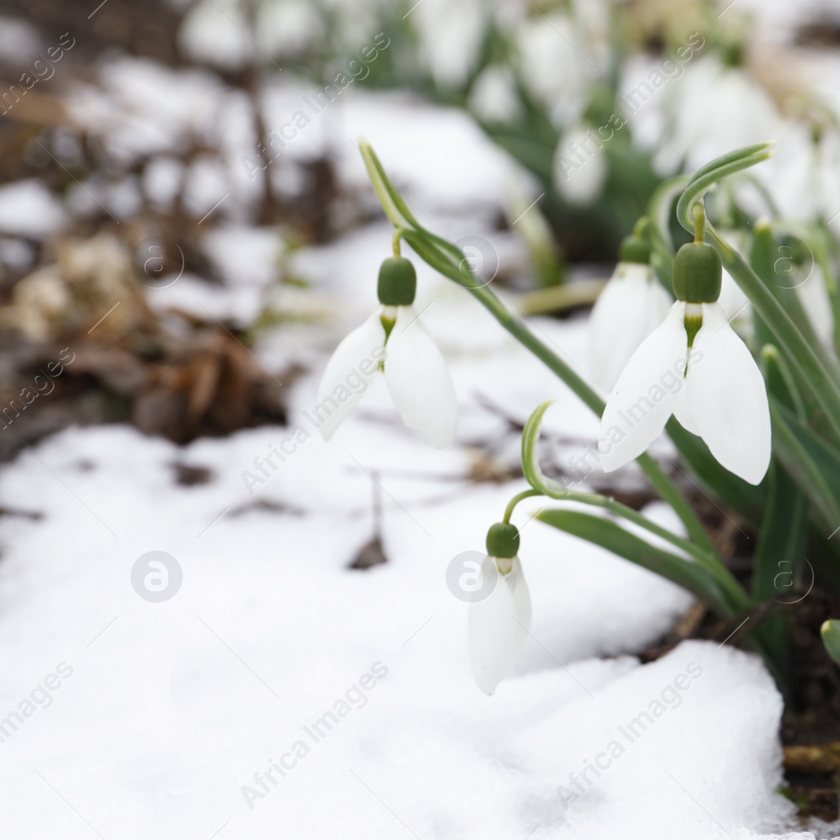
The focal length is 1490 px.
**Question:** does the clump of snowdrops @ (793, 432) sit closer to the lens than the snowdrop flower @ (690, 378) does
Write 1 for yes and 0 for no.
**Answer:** 0

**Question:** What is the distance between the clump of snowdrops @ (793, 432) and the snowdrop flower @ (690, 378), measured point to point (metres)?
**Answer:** 0.042m

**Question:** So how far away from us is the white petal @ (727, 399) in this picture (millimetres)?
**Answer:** 175mm

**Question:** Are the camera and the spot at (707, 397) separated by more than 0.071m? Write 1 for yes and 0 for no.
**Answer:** 1

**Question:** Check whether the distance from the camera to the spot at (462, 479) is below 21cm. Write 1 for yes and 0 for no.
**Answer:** 0

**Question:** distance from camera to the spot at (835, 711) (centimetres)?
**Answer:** 23.0cm

